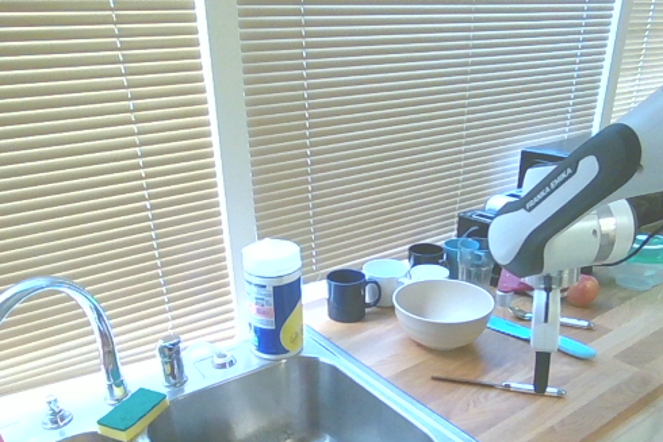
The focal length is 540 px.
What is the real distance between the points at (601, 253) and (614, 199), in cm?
14.6
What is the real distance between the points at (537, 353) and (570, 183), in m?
0.33
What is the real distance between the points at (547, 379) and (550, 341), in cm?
10.0
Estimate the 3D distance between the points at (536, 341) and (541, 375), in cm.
9.2
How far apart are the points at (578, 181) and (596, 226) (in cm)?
13.2
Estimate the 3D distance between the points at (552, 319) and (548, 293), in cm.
3.7
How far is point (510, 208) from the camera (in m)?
0.67
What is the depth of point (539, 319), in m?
0.75
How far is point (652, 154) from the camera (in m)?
0.49
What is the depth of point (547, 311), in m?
0.73
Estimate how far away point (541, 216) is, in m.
0.61
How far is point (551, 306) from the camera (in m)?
0.74
